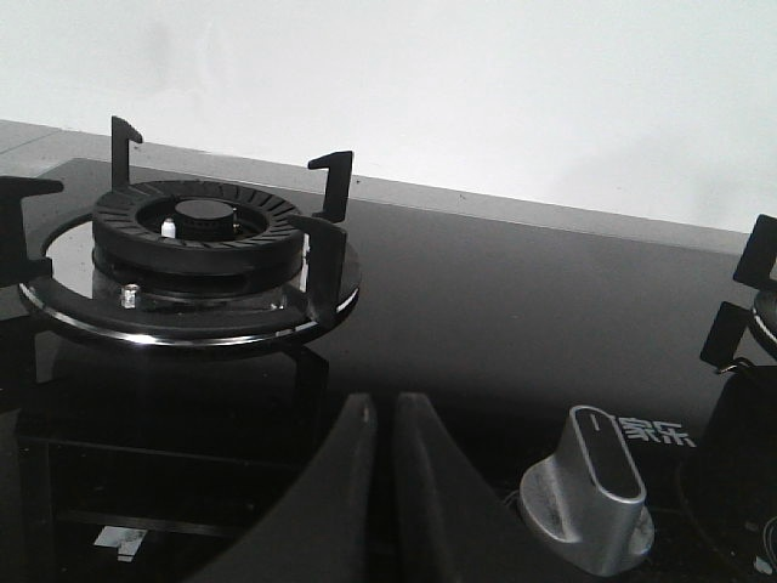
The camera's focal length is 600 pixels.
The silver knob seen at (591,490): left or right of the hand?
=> right
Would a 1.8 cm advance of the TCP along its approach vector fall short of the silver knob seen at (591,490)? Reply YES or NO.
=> YES
